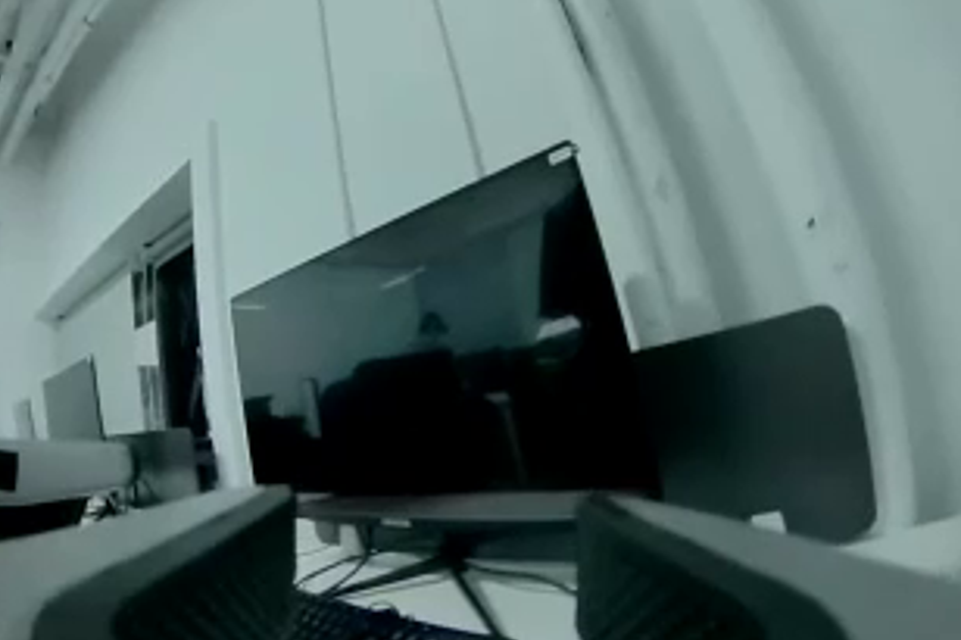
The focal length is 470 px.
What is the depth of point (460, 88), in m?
0.815
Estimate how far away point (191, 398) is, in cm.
173.6
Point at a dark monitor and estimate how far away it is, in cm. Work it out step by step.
Pixel: (453, 351)
Edge pixels: (403, 217), (457, 490)
Span in pixels = √((457 - 403)² + (490 - 217)²) = 278 px
Physical span ≈ 31.5 cm
Distance from the camera = focal length · physical span / span in pixels = 470 · 31.5 / 278 = 53.3 cm
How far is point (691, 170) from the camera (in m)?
0.600
